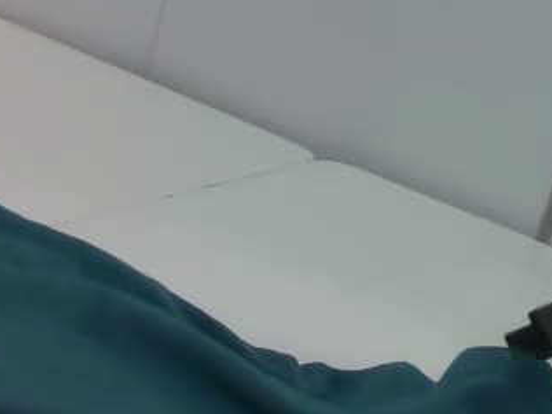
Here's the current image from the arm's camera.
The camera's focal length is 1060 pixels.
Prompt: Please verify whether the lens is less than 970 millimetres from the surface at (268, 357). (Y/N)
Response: Y

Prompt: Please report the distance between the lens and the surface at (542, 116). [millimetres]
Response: That's 805 millimetres.

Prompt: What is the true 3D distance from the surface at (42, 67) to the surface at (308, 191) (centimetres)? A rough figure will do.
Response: 27 centimetres or so.

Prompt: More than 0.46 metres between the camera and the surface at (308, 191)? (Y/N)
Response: Y

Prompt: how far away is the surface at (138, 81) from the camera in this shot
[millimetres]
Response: About 955 millimetres.

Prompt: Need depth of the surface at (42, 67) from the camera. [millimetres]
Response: It's 905 millimetres away.

